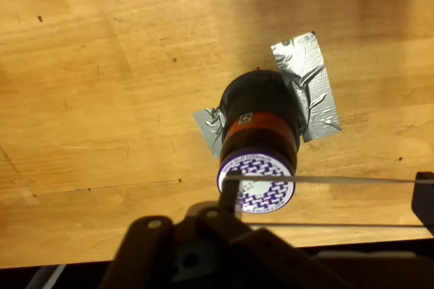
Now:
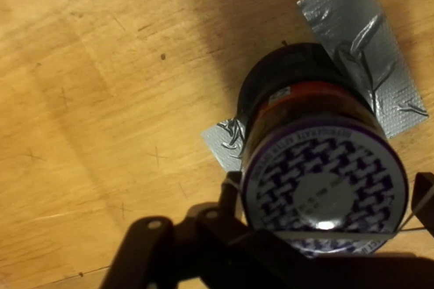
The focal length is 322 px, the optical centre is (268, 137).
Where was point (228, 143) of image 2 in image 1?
[210, 122]
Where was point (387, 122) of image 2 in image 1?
[315, 128]
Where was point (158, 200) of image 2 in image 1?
[154, 150]
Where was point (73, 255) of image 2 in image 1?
[85, 176]
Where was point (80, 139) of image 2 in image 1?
[105, 100]
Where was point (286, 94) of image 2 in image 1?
[248, 121]
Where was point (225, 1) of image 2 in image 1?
[224, 34]
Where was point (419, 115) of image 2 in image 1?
[335, 128]
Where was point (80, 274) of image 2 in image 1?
[89, 189]
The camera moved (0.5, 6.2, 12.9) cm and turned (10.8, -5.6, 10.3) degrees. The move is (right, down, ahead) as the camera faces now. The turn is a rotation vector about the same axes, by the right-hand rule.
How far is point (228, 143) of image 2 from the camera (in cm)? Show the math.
Same point in image 1: (210, 122)
Lens distortion: small
Without the rotation = (210, 122) rotated by (-10.8, 5.6, -10.3) degrees = (245, 190)
Disparity in y = 190 - 143 = 47 px
Pixels from centre = 190 - 137 = 53 px
Depth = (focal length * move down - pixels from centre * move ahead) / disparity = (322 * 6.2 - 53 * 12.9) / 47 = (1996.4 - 683.7) / 47 = 1312.7 / 47 = 27.9 cm
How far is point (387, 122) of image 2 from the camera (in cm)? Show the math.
Same point in image 1: (315, 128)
Lens distortion: small
Without the rotation = (315, 128) rotated by (-10.8, 5.6, -10.3) degrees = (351, 178)
Disparity in y = 178 - 122 = 56 px
Pixels from centre = 178 - 137 = 41 px
Depth = (focal length * move down - pixels from centre * move ahead) / disparity = (322 * 6.2 - 41 * 12.9) / 56 = (1996.4 - 528.9) / 56 = 1467.5 / 56 = 26.2 cm
